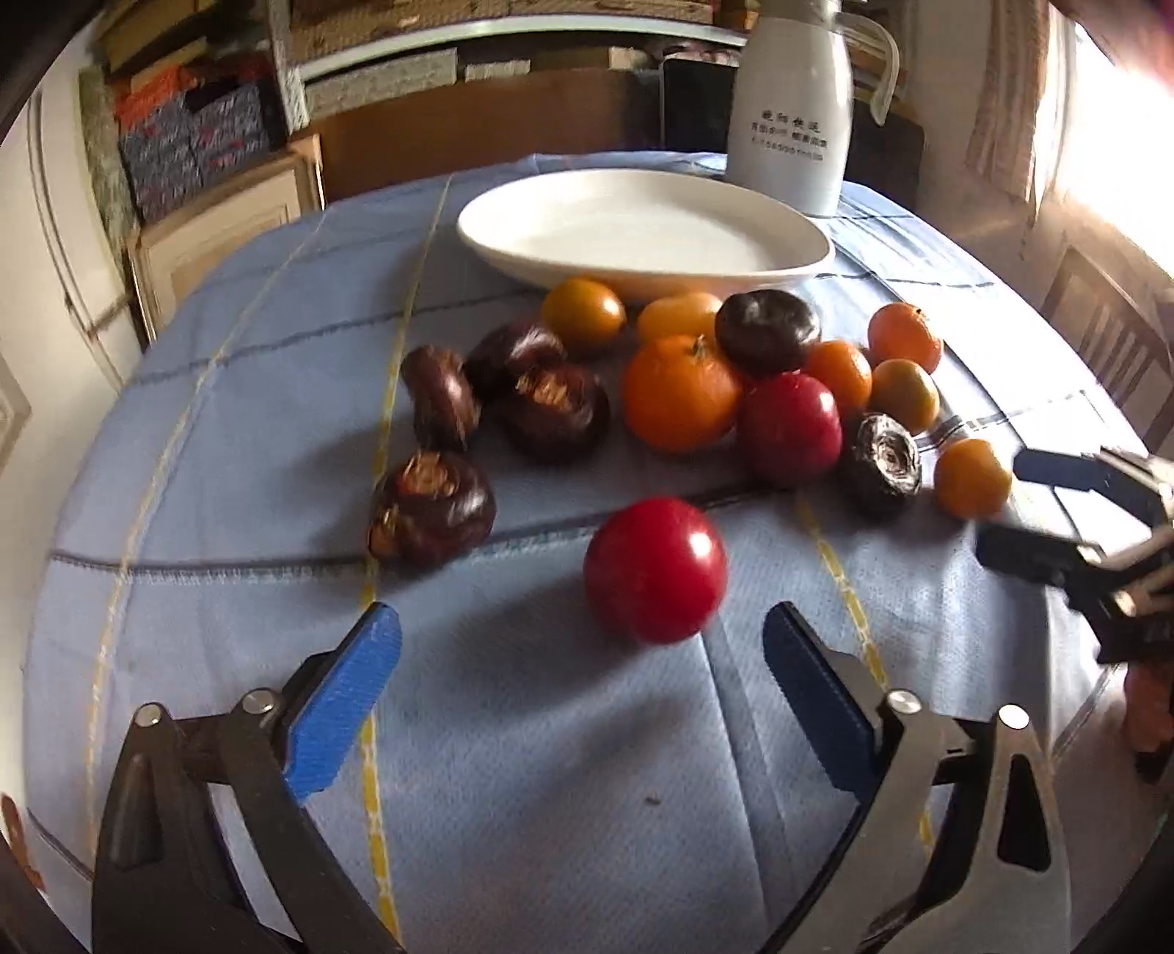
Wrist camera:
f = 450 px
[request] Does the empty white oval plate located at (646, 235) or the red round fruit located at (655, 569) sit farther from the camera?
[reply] the empty white oval plate
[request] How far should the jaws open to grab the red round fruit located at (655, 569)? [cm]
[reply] around 3.8 centimeters
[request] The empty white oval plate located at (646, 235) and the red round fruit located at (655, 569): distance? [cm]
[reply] around 28.0 centimeters
